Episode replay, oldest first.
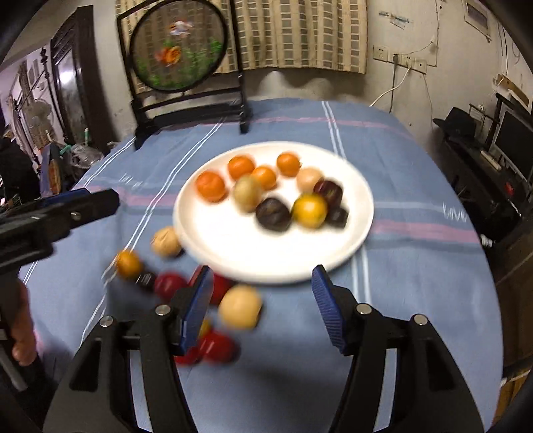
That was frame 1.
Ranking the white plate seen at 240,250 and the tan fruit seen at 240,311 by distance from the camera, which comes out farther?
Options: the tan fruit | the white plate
the white plate
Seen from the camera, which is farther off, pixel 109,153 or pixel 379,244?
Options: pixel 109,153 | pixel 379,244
pixel 109,153
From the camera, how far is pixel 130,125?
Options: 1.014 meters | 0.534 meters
1.014 meters
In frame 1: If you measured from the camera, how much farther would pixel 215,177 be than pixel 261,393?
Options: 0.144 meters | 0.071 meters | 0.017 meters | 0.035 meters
0.144 meters
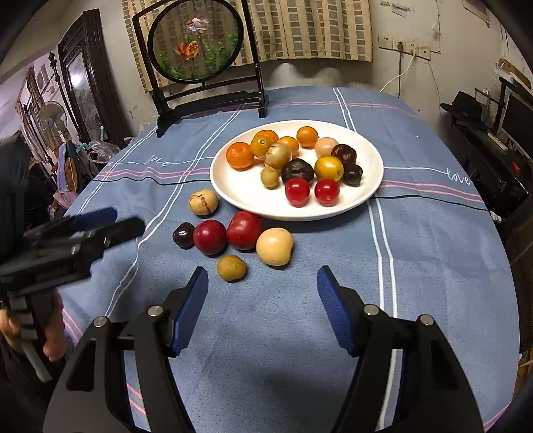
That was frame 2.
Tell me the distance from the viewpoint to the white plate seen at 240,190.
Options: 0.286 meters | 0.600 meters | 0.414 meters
0.286 meters
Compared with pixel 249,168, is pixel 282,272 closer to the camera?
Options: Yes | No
Yes
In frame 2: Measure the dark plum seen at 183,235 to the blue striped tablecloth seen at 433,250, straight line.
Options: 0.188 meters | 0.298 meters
0.298 meters
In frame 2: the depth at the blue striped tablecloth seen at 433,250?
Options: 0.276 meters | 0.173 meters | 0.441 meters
0.173 meters
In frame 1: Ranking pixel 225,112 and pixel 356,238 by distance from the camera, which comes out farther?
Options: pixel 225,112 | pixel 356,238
pixel 225,112
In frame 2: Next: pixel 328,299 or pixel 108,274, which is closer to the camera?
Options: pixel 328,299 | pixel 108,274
pixel 328,299
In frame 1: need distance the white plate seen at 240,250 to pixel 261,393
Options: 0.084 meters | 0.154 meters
0.154 meters
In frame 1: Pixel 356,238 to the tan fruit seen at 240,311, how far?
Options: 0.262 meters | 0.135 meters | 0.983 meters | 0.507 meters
0.135 meters
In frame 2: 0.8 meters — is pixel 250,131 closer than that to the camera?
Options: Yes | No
Yes
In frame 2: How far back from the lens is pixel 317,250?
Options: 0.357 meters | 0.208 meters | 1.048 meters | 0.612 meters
0.208 meters
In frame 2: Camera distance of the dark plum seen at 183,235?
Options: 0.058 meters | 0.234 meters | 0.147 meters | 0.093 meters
0.234 meters
